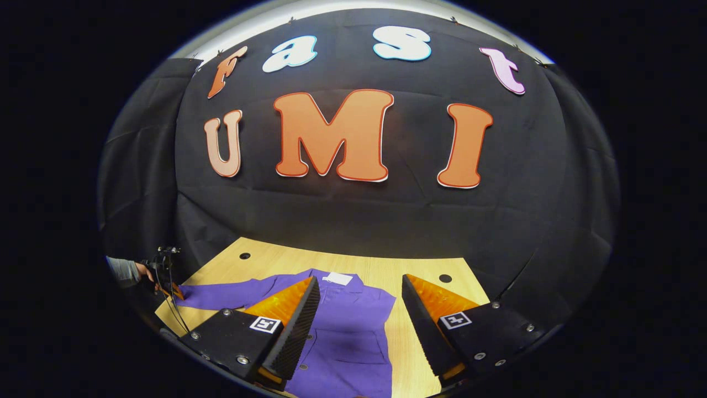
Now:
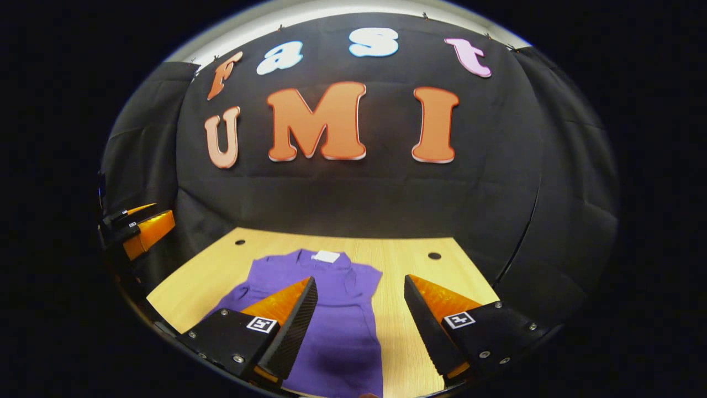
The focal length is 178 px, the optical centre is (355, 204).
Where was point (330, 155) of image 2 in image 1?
[347, 176]
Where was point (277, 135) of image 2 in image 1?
[285, 146]
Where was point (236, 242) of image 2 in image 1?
[241, 255]
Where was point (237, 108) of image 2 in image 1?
[239, 112]
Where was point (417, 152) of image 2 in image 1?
[443, 177]
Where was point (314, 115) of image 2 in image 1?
[330, 127]
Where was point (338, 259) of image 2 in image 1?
[351, 282]
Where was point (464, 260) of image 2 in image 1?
[472, 283]
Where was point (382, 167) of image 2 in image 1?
[403, 190]
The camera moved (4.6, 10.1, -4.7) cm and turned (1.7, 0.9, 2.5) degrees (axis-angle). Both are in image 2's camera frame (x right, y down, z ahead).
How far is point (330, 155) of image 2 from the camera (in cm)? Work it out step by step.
In image 1: (347, 176)
Lens distortion: too large to triangulate
Depth ≈ 56.5 cm
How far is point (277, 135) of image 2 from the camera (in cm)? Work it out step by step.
In image 1: (285, 146)
Lens distortion: too large to triangulate
Depth ≈ 54.4 cm
